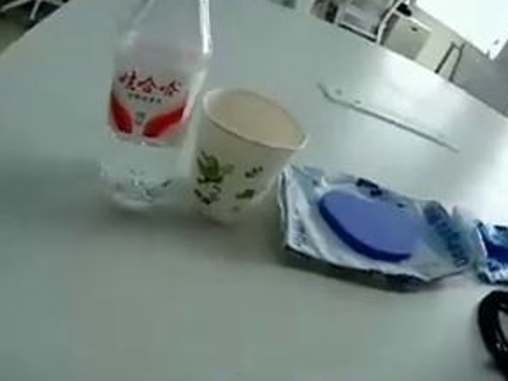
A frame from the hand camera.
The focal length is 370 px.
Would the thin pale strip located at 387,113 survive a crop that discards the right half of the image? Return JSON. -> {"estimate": "no"}
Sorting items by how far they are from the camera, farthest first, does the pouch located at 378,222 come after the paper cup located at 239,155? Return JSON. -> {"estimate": "no"}
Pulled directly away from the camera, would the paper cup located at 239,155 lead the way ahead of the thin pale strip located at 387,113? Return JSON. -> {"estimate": "no"}
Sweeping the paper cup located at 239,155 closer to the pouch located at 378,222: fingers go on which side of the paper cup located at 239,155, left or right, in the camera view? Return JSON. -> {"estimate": "left"}
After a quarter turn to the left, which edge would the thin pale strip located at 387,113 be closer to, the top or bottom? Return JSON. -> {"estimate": "top"}
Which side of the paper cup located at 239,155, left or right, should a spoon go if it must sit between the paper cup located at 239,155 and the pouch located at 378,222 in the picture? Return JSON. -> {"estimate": "right"}
